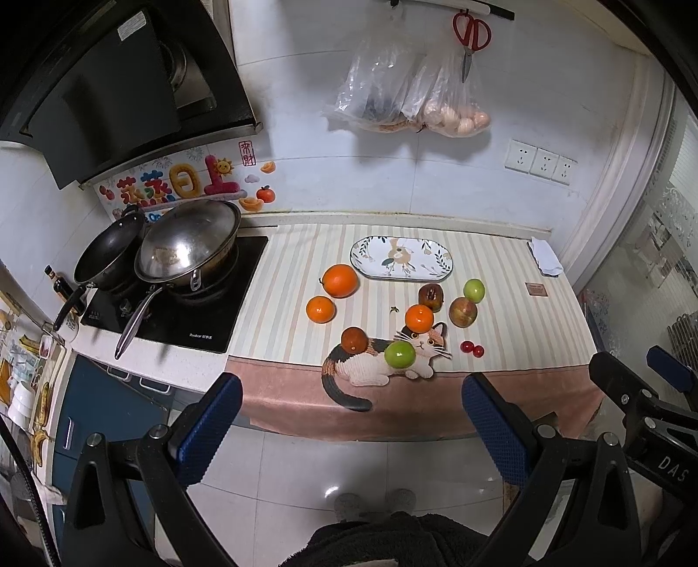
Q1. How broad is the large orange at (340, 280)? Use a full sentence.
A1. From the image, the width of the large orange at (340, 280) is estimated at 8.1 cm.

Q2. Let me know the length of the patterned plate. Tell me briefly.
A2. Along its longest axis, the patterned plate measures 28.1 cm.

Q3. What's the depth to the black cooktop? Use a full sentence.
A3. The distance between the camera and the black cooktop comes out to 59.5 cm.

